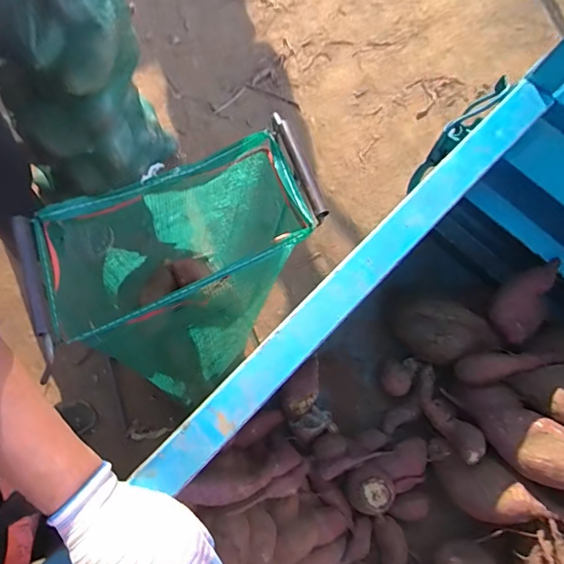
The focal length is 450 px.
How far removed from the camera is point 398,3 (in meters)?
1.77

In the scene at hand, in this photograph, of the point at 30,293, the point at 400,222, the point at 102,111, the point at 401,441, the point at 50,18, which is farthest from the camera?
the point at 102,111

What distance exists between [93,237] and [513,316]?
3.496 feet

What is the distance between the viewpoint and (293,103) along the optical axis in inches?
61.27

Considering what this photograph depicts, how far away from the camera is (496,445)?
0.59 meters

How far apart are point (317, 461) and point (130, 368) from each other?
28.17 inches

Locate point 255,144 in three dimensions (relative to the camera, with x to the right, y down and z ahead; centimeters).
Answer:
(-4.7, -19.5, 69.8)

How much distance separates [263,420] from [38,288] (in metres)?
0.35

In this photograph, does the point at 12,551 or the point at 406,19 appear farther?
the point at 406,19

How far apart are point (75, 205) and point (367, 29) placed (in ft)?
4.66

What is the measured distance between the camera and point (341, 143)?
5.039 ft

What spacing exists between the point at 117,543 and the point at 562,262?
653 millimetres

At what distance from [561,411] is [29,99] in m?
1.11

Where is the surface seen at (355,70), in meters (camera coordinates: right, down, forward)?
(0.217, -0.669, 1.627)

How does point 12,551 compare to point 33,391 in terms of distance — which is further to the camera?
point 12,551

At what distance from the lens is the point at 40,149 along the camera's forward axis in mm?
1080

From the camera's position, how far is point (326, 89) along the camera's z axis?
5.224 feet

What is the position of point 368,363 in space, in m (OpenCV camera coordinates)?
(0.126, 0.130, 0.708)

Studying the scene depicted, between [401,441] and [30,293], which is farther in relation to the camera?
[401,441]

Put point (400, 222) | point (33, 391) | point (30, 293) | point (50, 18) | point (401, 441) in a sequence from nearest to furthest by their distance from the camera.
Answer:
point (33, 391), point (400, 222), point (30, 293), point (401, 441), point (50, 18)

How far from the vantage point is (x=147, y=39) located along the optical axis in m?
1.54

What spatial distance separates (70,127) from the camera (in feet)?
3.41

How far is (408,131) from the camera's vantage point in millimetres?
1604
